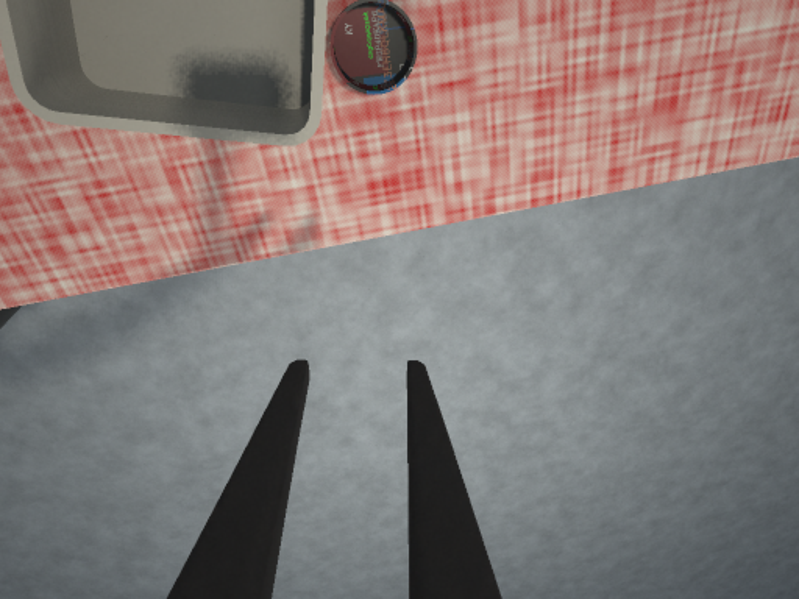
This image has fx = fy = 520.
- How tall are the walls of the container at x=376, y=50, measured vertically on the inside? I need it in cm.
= 1.9
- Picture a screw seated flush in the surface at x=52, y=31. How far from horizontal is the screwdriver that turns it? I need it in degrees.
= 0
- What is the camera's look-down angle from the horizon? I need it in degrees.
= 58
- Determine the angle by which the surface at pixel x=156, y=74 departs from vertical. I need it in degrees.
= 90
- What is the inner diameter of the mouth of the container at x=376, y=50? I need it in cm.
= 4.6
